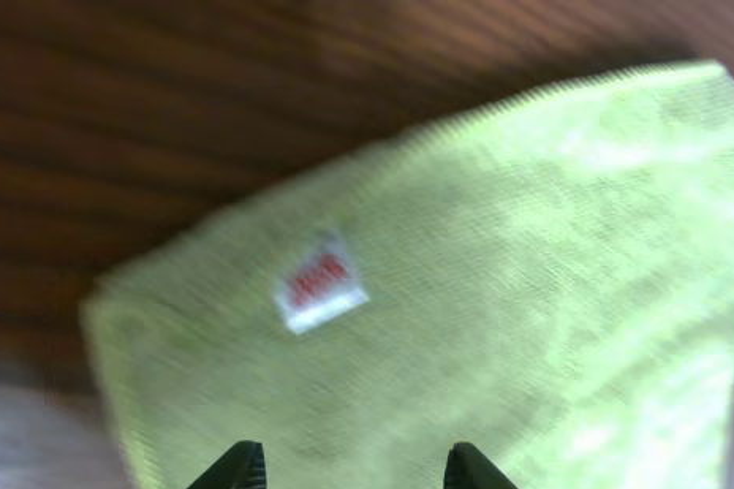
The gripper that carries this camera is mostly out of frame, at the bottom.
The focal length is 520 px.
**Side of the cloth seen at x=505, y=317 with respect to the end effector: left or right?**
Right

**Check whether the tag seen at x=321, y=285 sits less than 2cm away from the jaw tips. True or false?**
False

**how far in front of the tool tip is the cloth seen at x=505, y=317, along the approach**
3.3in

